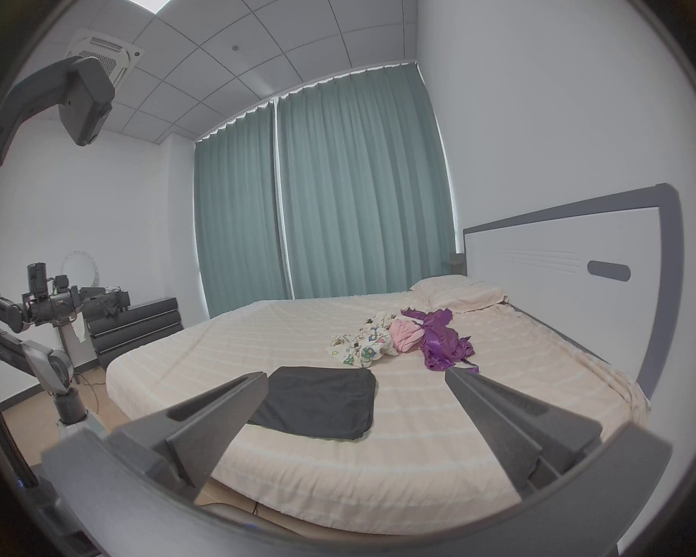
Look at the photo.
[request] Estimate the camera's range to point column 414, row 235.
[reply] I'd estimate 1.832 m.
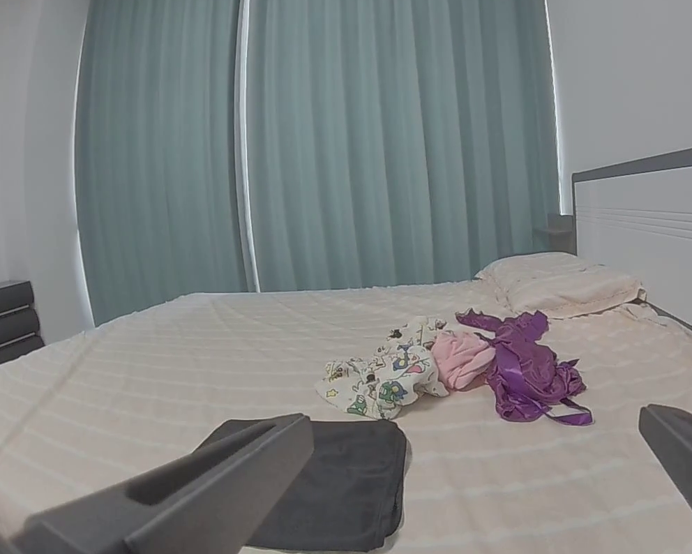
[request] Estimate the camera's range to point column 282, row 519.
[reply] I'd estimate 0.422 m.
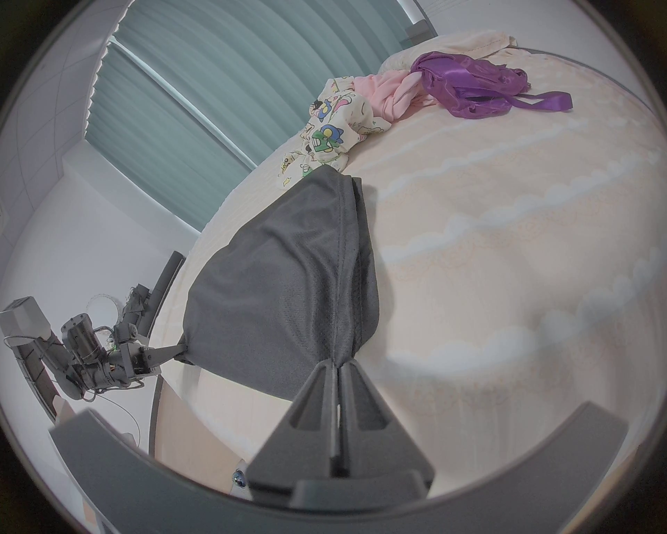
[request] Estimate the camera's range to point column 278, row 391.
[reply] I'd estimate 0.118 m.
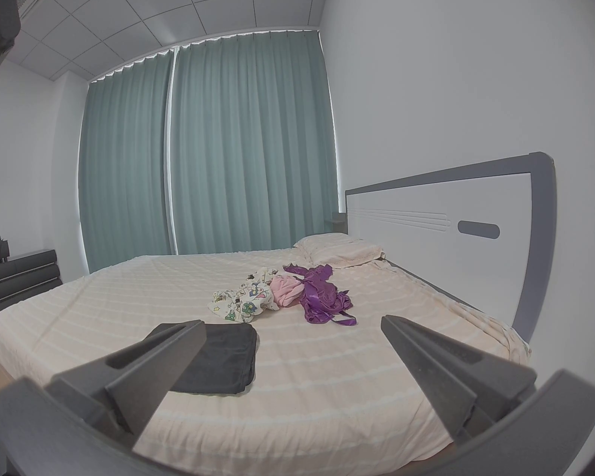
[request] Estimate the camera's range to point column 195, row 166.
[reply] I'd estimate 1.781 m.
